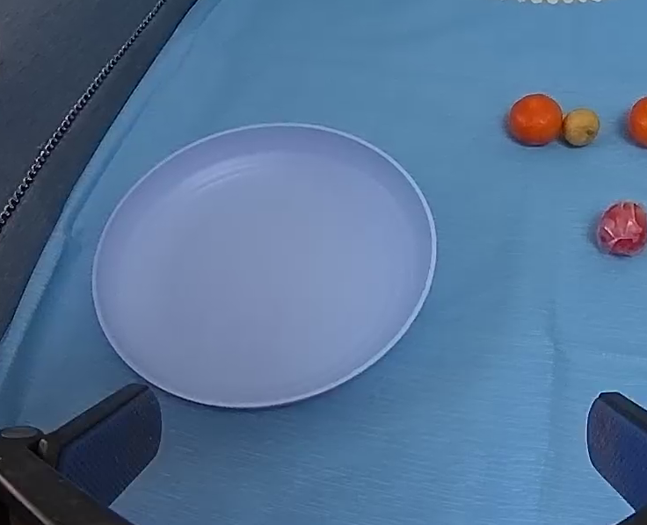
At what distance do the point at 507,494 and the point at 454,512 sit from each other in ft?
0.092

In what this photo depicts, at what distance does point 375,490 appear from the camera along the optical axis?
0.313 metres

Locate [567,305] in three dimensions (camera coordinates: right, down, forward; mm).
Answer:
(140, 26, 361)

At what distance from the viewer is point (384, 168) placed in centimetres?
40.7

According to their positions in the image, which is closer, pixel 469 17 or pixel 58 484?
pixel 58 484

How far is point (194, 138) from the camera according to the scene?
18.50 inches

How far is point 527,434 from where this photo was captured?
0.319 meters

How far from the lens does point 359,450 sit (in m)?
0.327

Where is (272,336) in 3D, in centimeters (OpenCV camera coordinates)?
(-2.9, 4.1, 36.7)

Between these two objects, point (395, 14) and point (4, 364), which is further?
point (395, 14)

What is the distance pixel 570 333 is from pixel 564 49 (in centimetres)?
26.5

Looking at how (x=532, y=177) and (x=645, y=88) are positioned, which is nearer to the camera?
(x=532, y=177)

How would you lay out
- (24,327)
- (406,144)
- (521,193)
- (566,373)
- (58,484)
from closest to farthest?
(58,484), (566,373), (24,327), (521,193), (406,144)

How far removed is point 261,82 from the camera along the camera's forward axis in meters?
0.504

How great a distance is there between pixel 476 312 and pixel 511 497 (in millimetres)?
110

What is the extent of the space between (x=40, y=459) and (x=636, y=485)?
0.101 metres

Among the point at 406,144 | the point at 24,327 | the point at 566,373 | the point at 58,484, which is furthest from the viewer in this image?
the point at 406,144

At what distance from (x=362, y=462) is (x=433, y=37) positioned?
35.6 cm

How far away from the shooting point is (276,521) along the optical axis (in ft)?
1.017

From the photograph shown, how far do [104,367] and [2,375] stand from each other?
0.063m

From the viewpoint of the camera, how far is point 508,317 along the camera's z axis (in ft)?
1.187

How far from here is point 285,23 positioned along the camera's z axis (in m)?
0.551

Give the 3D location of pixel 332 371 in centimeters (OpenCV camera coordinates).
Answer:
(0.4, 5.8, 34.4)
